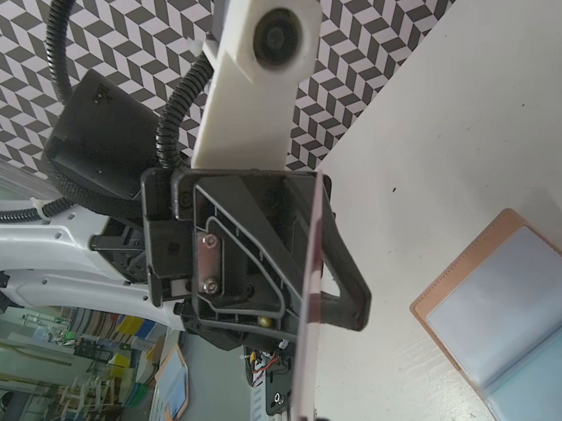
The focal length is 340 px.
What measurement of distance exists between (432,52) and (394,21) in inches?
3.21

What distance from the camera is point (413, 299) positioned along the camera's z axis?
1.006 ft

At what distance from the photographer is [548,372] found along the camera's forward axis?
20.4cm

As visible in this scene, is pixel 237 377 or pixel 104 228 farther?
pixel 237 377

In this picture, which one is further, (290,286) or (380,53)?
(380,53)

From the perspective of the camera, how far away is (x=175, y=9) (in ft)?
1.600

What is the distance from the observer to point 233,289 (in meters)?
0.151

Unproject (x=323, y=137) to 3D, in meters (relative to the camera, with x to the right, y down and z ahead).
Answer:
(0.075, -0.113, 0.602)

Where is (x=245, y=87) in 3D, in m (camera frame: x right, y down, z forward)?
(-0.016, -0.051, 0.160)

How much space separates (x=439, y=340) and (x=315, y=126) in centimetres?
39.9

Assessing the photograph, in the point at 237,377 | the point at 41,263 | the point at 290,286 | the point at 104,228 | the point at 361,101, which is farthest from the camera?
the point at 361,101

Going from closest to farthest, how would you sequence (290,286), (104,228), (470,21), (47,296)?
(290,286) < (104,228) < (47,296) < (470,21)

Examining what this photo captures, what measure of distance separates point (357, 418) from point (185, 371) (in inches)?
17.25

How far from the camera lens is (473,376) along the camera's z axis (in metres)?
0.237

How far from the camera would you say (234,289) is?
5.96 inches

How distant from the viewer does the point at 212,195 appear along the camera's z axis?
0.473 feet

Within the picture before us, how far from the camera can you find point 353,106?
1.864 feet

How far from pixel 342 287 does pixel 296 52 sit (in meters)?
0.100

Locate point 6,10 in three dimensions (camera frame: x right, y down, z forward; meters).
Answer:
(-0.362, -0.242, 0.476)

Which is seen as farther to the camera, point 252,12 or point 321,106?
point 321,106

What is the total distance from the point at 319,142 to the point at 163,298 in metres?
0.479

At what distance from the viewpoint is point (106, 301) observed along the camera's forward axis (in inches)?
14.48

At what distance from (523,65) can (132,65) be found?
491 millimetres
